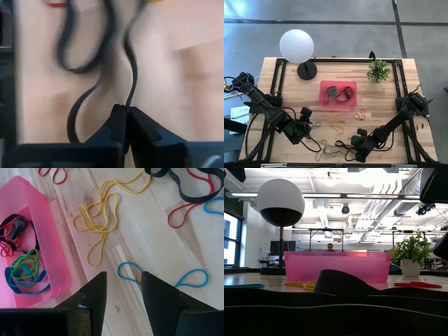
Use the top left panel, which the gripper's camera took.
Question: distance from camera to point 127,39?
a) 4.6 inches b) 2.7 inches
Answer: a

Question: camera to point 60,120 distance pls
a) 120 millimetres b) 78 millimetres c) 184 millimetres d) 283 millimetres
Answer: a

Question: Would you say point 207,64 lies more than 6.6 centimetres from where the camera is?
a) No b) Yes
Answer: b

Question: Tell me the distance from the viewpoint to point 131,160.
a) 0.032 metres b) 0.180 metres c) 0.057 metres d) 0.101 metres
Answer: d

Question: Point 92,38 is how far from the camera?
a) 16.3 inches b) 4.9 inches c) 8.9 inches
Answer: b

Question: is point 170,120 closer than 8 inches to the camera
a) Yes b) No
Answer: a

